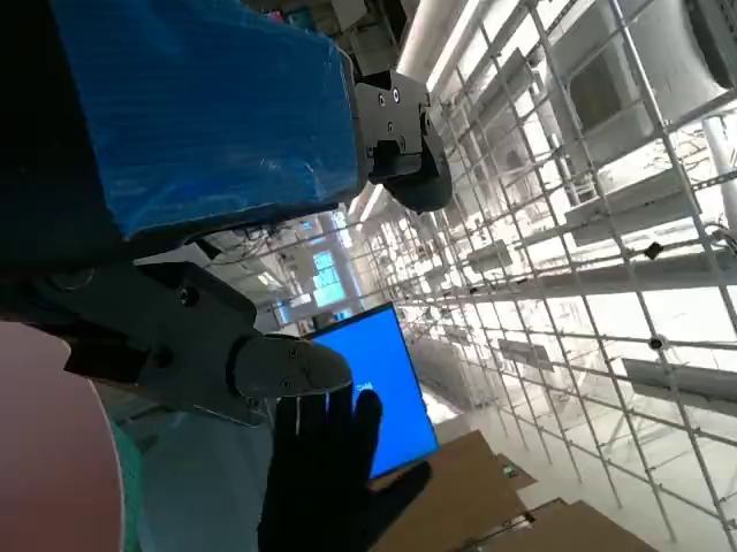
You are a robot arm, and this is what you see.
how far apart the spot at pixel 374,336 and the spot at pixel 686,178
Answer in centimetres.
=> 217.3
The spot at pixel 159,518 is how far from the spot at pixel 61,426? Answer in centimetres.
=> 93.1
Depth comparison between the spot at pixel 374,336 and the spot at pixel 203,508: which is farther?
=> spot at pixel 374,336
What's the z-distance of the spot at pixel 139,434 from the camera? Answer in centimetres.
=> 114.3
